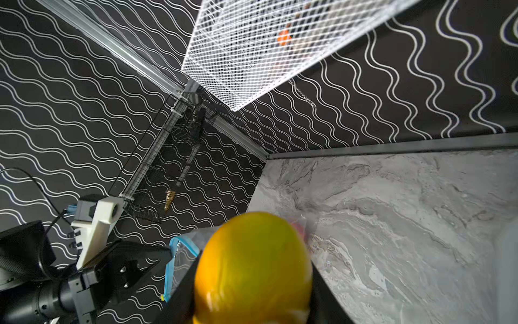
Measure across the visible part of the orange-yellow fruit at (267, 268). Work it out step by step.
Real size ≈ 4.4 cm
Endpoints: (197, 268), (311, 268)
Size in pixels = 311 − 197 = 114 px
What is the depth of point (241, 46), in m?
0.207
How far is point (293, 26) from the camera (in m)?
0.156
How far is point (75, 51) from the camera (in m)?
0.530
